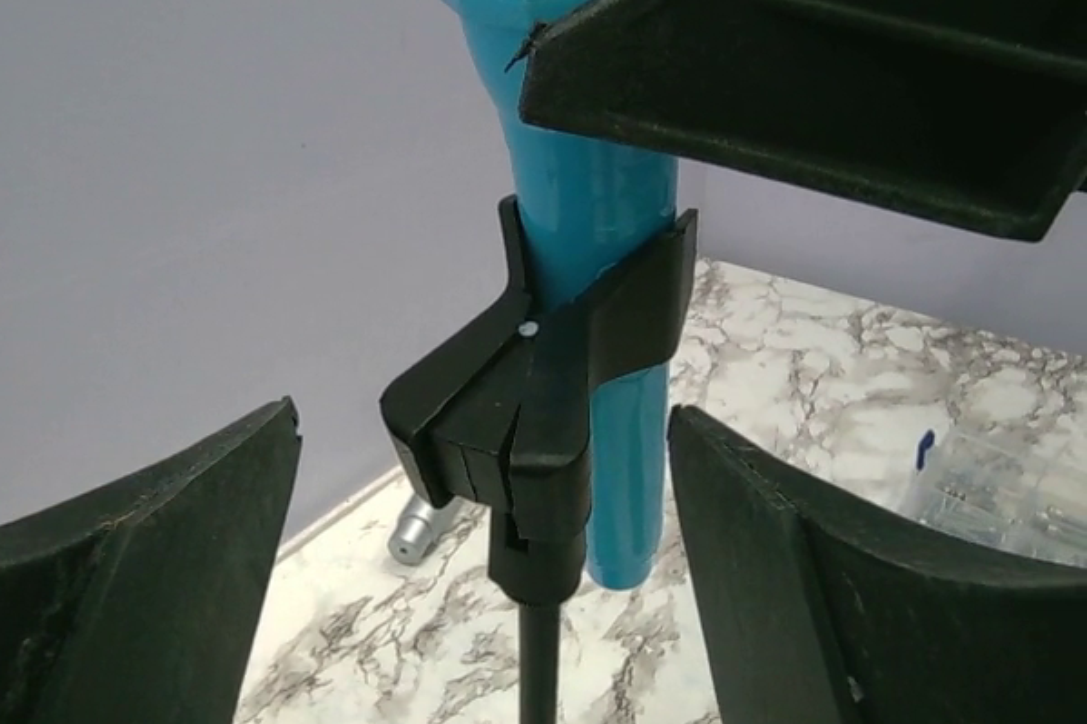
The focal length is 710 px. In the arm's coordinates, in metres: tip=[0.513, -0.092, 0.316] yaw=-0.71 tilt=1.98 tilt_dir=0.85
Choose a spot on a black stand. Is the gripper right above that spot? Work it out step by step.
Black stand: at (489, 421)
Going straight down, the gripper lands at: (480, 424)
Offset right in the image ~ 0.002 m
Offset up in the image ~ -0.015 m
Image right, in the arm's axes = (cos(yaw), sin(yaw)) = (cos(-0.71), sin(-0.71)) = (0.758, -0.652)
Image up, in the arm's axes = (-sin(yaw), cos(yaw)) = (0.652, 0.758)
Move = offset right * image right + offset up * image up = 0.002 * (0.758, -0.652) + (-0.015) * (0.652, 0.758) = (-0.008, -0.013) m
Goal = tip + move = (0.513, -0.092) + (-0.008, -0.013) = (0.505, -0.105) m
Distance to move = sqrt((-0.008)**2 + (-0.013)**2) = 0.015 m
Lined up (within 0.02 m)? 0.015 < 0.02, so yes
